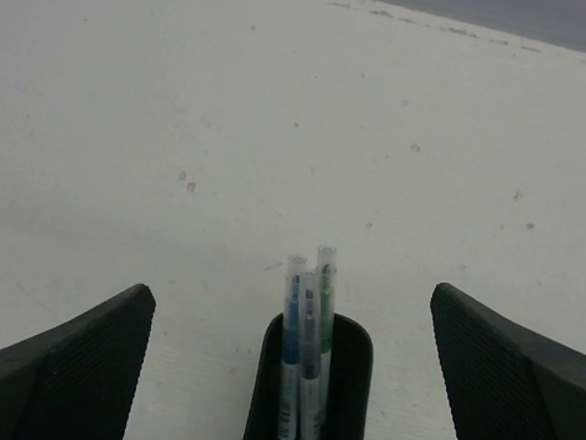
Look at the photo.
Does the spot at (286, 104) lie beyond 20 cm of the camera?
yes
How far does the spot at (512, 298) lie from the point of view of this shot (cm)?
34.2 cm
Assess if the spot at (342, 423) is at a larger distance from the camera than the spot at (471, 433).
yes
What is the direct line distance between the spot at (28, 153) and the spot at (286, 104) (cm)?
19.8 cm
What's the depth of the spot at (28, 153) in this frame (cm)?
36.4 cm
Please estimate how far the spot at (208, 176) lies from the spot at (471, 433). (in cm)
29.0 cm
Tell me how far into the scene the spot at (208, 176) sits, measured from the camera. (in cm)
36.7 cm
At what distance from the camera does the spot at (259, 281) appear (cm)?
33.3 cm
